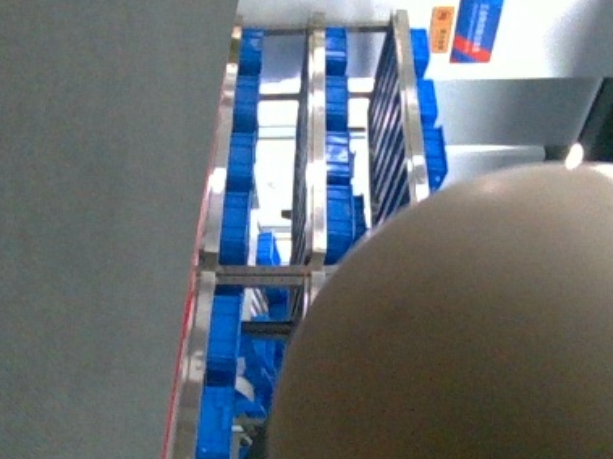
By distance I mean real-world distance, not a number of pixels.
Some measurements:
Question: Could you work out the distance between the point at (x=15, y=49) and the point at (x=50, y=180)?
Answer: About 7.6 cm

Question: I'm checking: the point at (x=49, y=81) further than 90 cm from the camera? Return a boolean.
Answer: False

Question: Figure out whether the point at (x=50, y=180) or the point at (x=181, y=207) is nearer the camera.
Answer: The point at (x=50, y=180)

Question: closer one? the point at (x=75, y=307) / the point at (x=495, y=286)
Answer: The point at (x=495, y=286)

Question: Distance between the point at (x=75, y=307) and the point at (x=495, y=286) please
Answer: About 36.9 cm

